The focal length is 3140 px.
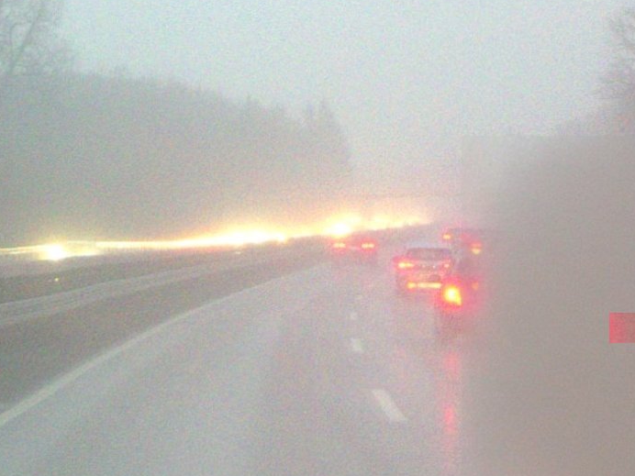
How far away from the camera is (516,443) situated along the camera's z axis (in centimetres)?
2162

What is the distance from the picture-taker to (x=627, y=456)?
852 inches

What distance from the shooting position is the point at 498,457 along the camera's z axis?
2175cm

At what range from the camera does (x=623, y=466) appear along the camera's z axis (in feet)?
70.7

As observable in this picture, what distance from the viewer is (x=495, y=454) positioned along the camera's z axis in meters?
21.6

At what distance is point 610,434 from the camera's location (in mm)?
21530

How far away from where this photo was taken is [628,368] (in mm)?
21597
